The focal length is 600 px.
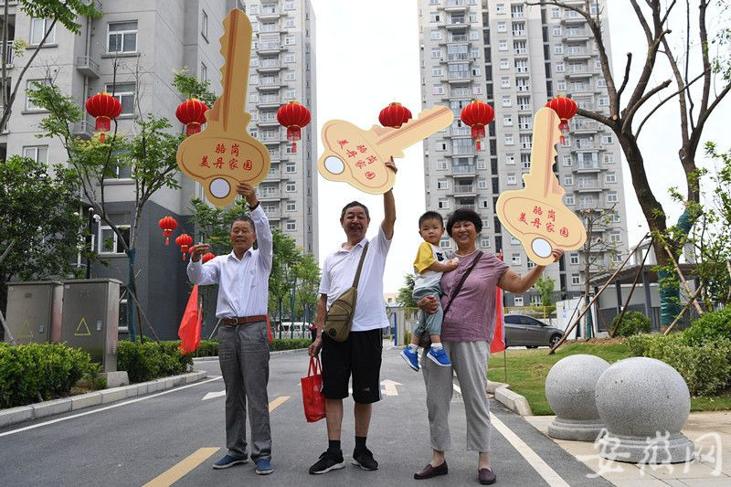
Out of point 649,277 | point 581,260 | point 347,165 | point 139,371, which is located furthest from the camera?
point 581,260

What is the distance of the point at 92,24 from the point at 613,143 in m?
59.8

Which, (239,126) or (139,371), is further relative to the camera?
(139,371)

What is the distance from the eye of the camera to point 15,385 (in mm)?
8125

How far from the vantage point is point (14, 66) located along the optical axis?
25.7 m

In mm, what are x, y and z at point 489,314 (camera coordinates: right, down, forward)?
(915, 527, 4441)

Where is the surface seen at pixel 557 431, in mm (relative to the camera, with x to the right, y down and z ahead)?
(1819, 1780, 5684)

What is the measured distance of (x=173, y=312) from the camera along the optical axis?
2861 centimetres

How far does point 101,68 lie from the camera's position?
91.1ft

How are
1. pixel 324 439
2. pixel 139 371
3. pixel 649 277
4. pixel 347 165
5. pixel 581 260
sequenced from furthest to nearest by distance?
pixel 581 260 > pixel 649 277 > pixel 139 371 > pixel 324 439 > pixel 347 165

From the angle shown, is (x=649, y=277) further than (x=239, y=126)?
Yes

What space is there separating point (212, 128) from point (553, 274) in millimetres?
67468

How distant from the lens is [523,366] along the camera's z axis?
13.8 m

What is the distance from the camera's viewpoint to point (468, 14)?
7681cm

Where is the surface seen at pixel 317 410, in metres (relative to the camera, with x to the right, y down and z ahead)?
(-0.37, 1.28, 4.61)

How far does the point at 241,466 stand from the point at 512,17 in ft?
261

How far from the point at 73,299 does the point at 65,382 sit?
8.58 feet

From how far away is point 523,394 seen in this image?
8.98 meters

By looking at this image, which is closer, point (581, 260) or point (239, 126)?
point (239, 126)

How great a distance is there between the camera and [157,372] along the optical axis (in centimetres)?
1266

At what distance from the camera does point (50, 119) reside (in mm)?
15852

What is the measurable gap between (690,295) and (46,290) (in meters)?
12.8

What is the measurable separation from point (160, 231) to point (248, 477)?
24.7m
